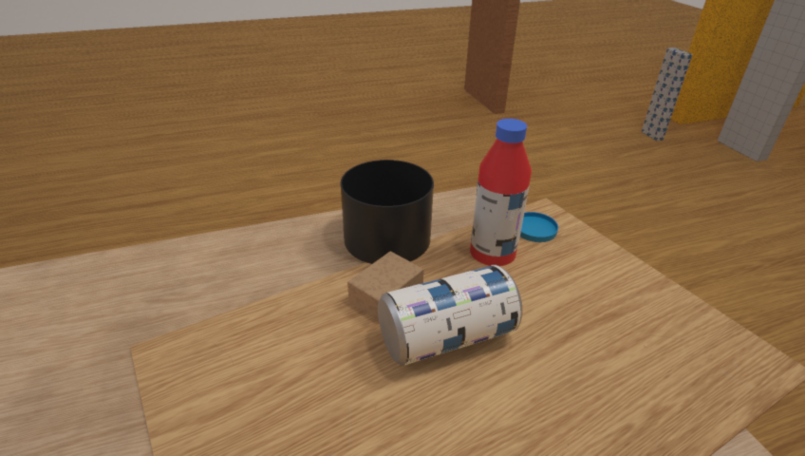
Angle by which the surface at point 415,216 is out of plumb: 0 deg
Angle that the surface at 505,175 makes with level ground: 66 deg
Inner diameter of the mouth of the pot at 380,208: 10.3 cm
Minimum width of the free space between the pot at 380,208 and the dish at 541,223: 10.7 cm
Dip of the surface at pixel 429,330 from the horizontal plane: 58 deg
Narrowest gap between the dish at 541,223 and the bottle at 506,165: 2.1 cm
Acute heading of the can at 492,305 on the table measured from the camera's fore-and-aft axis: 68 deg
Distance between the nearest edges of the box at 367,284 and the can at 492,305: 0.7 cm
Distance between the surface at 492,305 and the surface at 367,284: 13.0 cm
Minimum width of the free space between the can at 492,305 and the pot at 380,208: 8.6 cm
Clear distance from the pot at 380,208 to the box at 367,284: 1.0 cm
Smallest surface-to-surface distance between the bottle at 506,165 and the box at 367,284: 8.2 cm
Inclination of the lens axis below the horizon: 35 deg
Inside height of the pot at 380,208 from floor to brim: 7.6 cm
